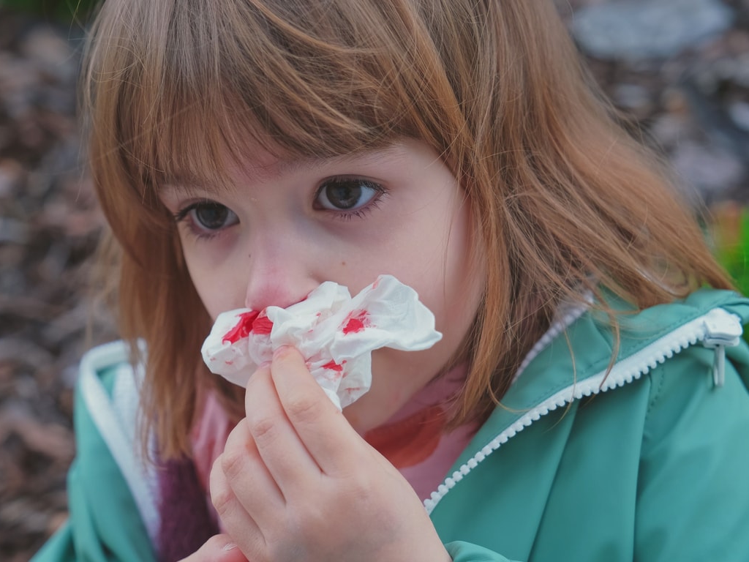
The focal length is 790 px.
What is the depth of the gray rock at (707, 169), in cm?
306.4
